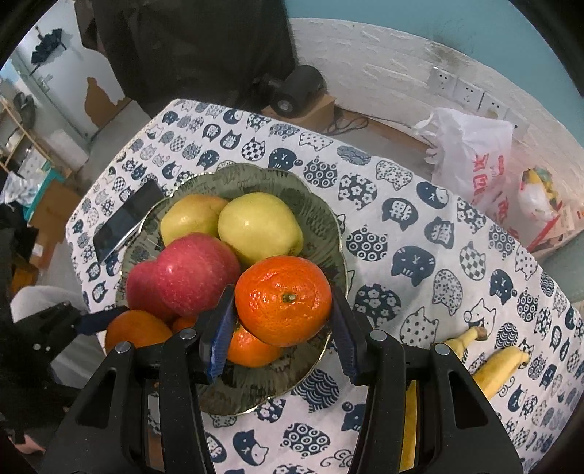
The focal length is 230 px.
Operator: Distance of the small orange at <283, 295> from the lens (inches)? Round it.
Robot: 4 inches
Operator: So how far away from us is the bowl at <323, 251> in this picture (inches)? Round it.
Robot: 7 inches
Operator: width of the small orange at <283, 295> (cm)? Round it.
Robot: 4 centimetres
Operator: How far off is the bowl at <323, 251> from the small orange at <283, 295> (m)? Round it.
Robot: 0.10 metres
